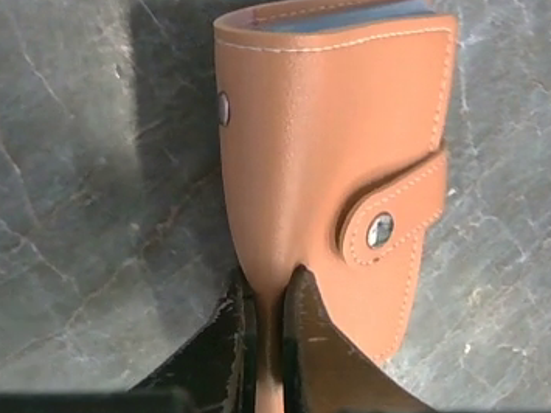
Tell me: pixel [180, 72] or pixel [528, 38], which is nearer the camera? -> Pixel [180, 72].
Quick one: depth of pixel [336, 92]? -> 11.9cm.
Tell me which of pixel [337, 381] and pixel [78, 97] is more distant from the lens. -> Pixel [78, 97].
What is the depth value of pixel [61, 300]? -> 14.4cm.
